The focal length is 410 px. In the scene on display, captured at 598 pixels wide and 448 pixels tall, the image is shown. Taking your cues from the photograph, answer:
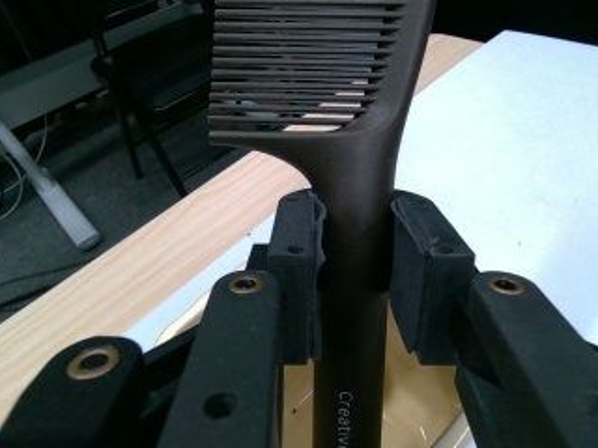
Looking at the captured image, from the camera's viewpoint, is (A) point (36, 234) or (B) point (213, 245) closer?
(B) point (213, 245)

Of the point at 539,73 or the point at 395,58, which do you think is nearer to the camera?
the point at 395,58

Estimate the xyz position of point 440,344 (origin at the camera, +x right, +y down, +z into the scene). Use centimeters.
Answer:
(2.9, 2.5, 8.2)

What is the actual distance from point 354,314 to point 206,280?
7.42 inches

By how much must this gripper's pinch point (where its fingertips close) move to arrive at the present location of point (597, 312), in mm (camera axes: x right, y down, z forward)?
(149, 48, 104)

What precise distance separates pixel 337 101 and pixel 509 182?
0.244 meters

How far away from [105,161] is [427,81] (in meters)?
1.419

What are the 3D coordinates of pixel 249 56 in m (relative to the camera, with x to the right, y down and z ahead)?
(-0.012, -0.040, 0.098)

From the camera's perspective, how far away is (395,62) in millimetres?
94

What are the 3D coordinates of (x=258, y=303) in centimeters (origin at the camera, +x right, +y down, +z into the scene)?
(-0.7, 1.3, 6.9)

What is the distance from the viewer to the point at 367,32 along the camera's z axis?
94 mm

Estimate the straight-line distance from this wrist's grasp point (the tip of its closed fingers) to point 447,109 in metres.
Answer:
0.300

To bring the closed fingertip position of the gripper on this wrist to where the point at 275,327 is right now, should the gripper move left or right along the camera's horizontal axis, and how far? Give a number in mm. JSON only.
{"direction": "left", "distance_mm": 21}

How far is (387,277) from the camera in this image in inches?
4.01

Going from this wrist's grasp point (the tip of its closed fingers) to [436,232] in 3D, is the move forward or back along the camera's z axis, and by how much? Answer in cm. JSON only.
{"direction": "back", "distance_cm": 2.5}

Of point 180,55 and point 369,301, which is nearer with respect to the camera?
point 369,301

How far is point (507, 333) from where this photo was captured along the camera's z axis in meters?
0.059

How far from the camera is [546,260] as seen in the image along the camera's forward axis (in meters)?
0.242

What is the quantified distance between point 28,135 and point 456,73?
5.532 feet

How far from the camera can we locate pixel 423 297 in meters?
0.080

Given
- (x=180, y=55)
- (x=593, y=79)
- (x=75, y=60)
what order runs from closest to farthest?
1. (x=593, y=79)
2. (x=180, y=55)
3. (x=75, y=60)

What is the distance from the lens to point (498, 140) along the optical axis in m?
0.324

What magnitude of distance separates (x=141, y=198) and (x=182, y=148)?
25.4 cm

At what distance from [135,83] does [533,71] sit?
89.7 centimetres

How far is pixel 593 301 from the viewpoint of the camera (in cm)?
21.9

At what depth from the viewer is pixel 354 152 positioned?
9.4 centimetres

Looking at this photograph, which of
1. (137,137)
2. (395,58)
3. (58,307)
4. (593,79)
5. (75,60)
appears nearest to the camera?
(395,58)
